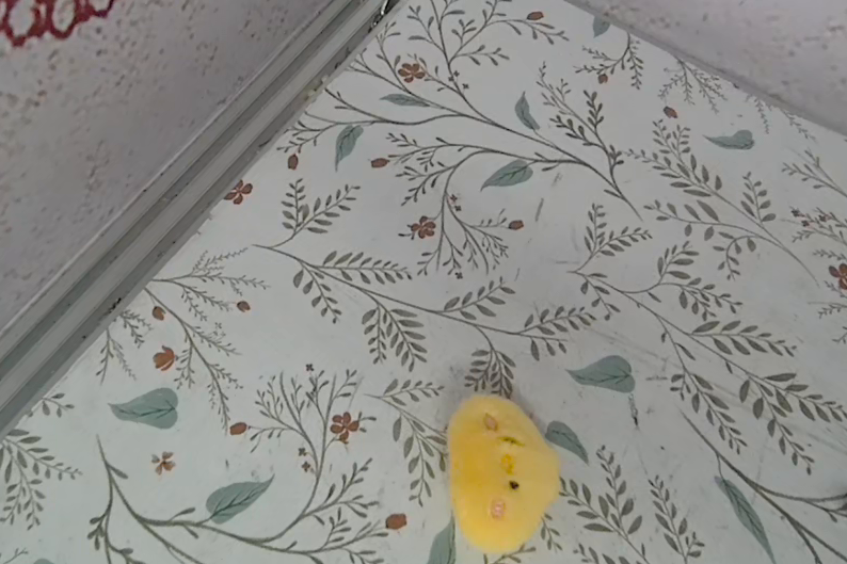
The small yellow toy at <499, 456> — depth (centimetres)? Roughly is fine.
I'd say 31 cm.
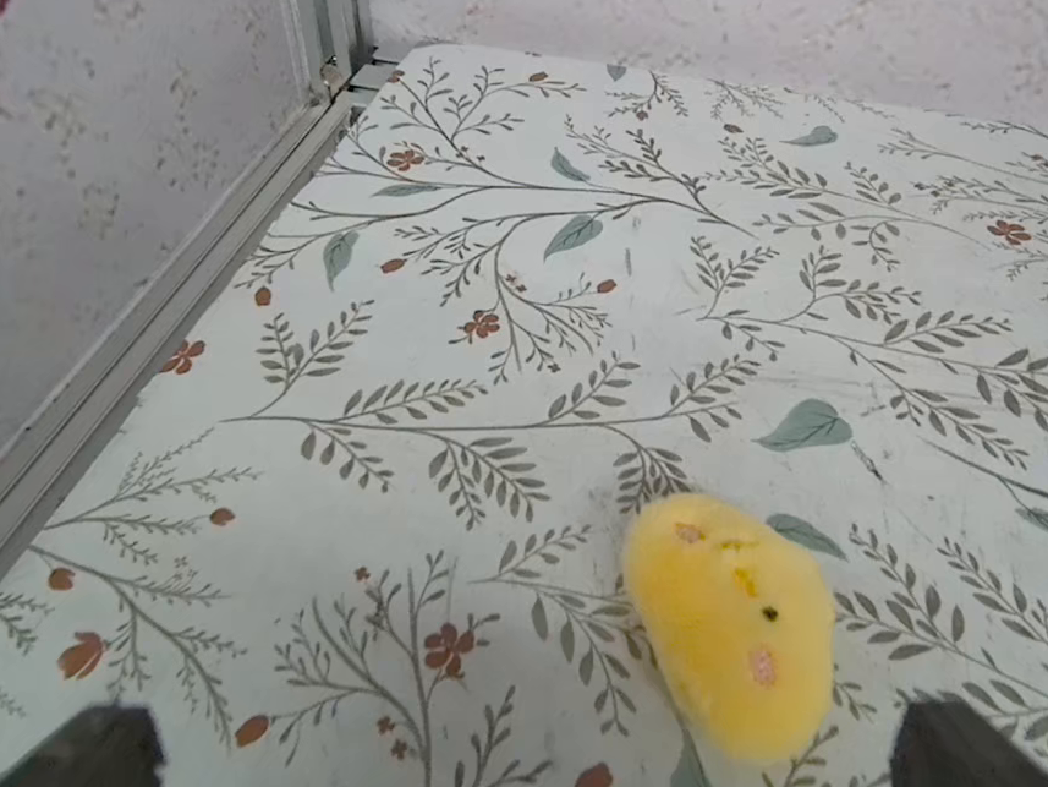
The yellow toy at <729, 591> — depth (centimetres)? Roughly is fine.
I'd say 20 cm.
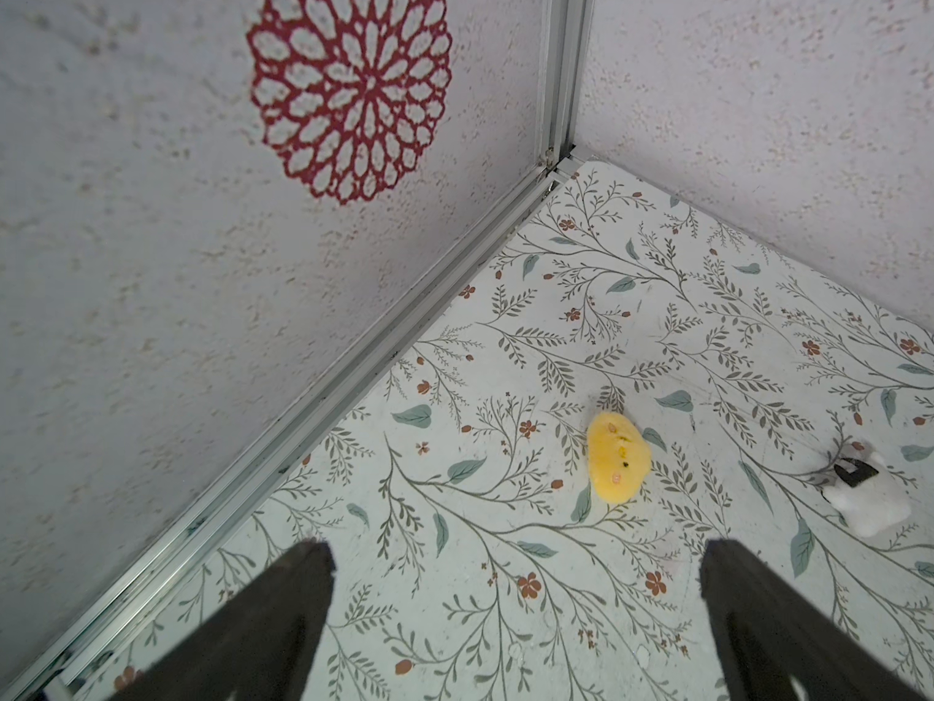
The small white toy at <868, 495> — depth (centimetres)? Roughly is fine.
I'd say 30 cm.
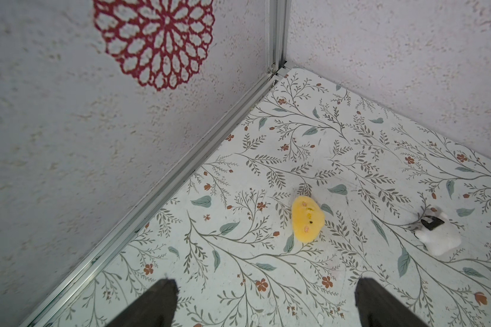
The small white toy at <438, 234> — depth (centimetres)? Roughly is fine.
I'd say 27 cm.
